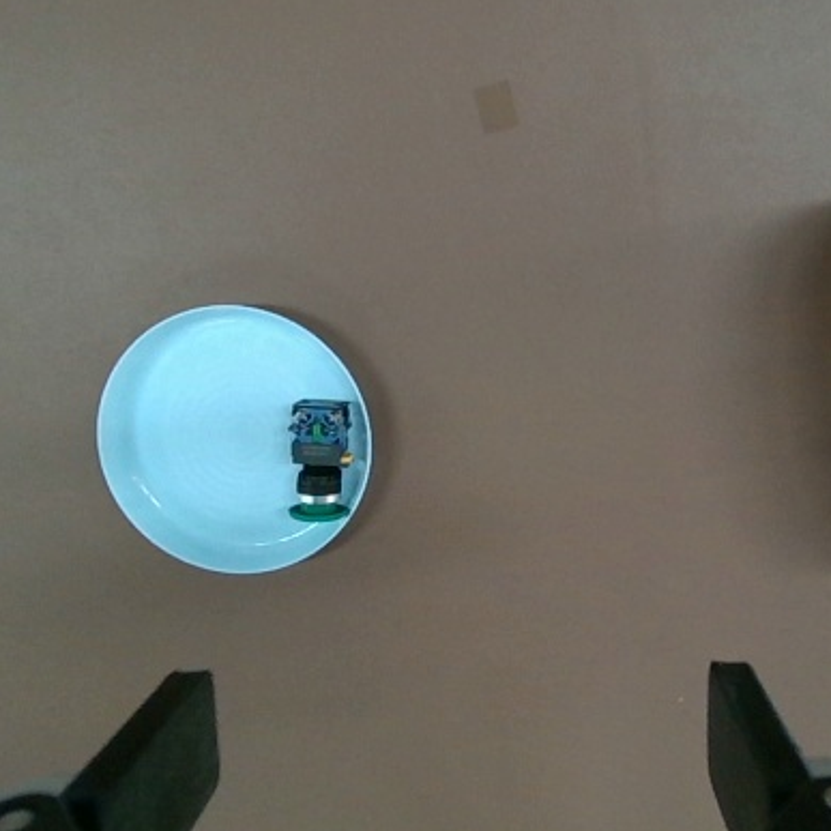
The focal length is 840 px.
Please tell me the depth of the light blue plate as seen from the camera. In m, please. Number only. 0.566
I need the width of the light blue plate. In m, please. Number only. 0.184
